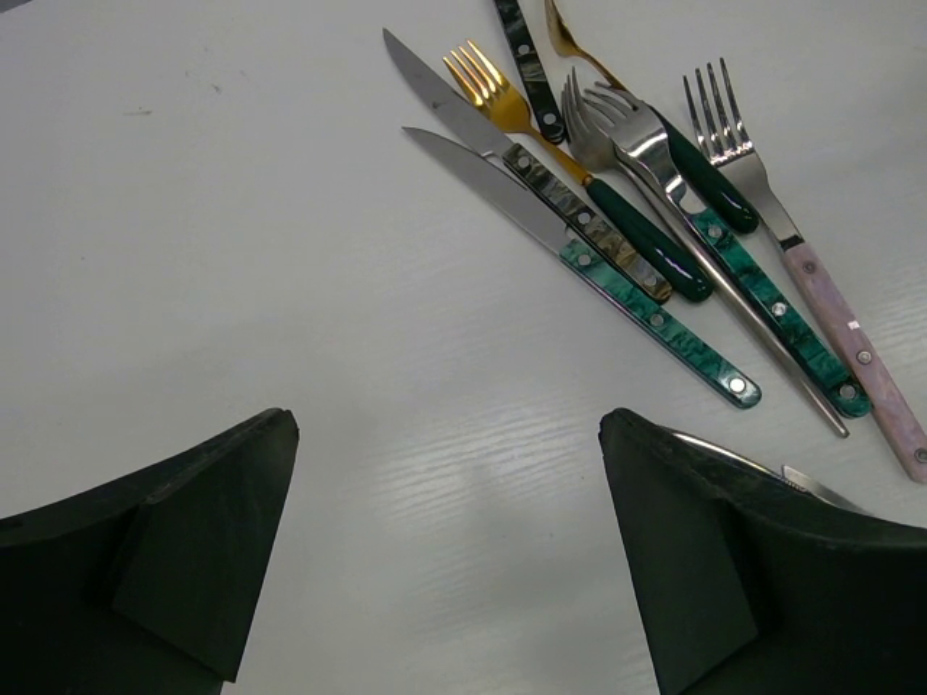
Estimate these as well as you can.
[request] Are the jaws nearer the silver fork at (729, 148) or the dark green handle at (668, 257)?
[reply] the dark green handle
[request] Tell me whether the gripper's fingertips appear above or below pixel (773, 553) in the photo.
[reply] above
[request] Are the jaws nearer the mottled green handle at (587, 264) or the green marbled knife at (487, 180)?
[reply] the mottled green handle
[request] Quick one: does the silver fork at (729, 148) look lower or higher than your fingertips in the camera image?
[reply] higher
